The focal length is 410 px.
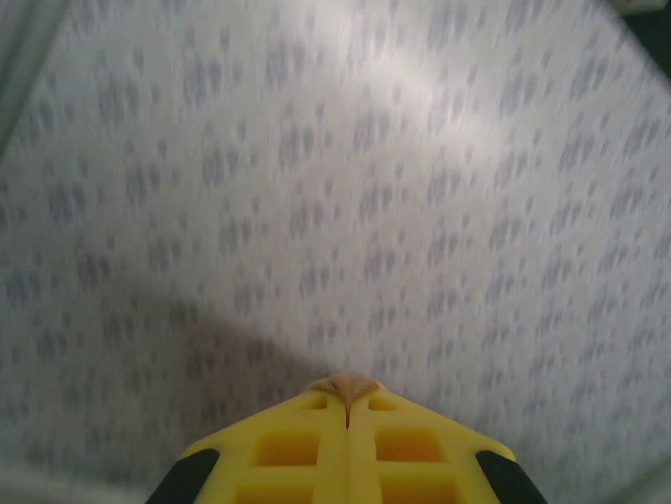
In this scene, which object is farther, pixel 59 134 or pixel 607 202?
pixel 607 202

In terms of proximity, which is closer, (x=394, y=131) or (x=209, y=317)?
(x=394, y=131)

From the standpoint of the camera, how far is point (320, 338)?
577 millimetres

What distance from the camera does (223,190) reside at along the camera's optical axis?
1.539 feet

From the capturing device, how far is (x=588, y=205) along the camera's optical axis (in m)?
0.547

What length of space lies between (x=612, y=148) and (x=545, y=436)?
1.697 feet

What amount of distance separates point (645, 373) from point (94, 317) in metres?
0.871

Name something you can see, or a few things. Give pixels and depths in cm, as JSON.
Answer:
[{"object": "patterned grey wall", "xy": [337, 158], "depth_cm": 47.2}]

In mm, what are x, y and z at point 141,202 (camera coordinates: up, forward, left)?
(57, 462, 225)

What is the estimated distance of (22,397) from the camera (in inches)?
21.69

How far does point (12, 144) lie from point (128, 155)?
0.366 ft

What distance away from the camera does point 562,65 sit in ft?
1.514

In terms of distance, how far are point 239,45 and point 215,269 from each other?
25.5 cm

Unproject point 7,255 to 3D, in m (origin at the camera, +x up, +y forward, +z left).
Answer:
(-0.003, 0.467, 0.382)

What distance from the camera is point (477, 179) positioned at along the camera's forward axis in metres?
0.508

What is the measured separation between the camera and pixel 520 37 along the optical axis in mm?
442

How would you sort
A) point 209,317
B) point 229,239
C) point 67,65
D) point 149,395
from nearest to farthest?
point 67,65
point 229,239
point 209,317
point 149,395

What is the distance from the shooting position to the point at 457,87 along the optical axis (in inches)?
17.95
